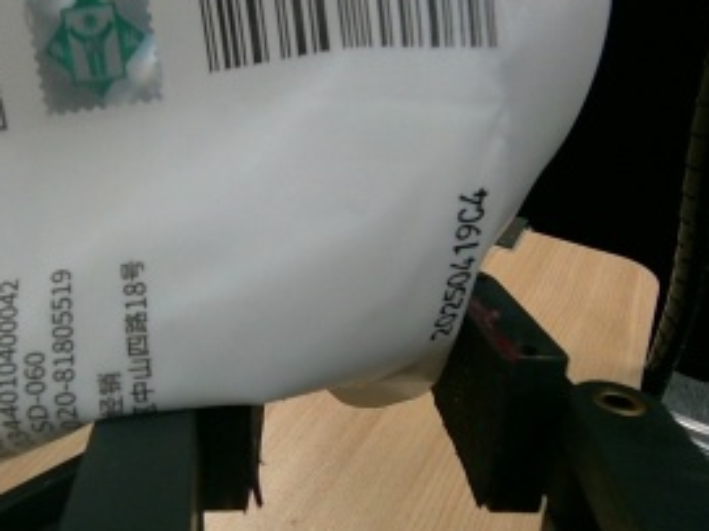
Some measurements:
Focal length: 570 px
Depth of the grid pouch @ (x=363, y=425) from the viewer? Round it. not in the image
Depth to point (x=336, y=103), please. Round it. 0.06 m
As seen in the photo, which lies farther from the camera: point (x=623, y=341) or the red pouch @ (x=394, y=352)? red pouch not found
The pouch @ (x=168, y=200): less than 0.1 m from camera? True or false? true
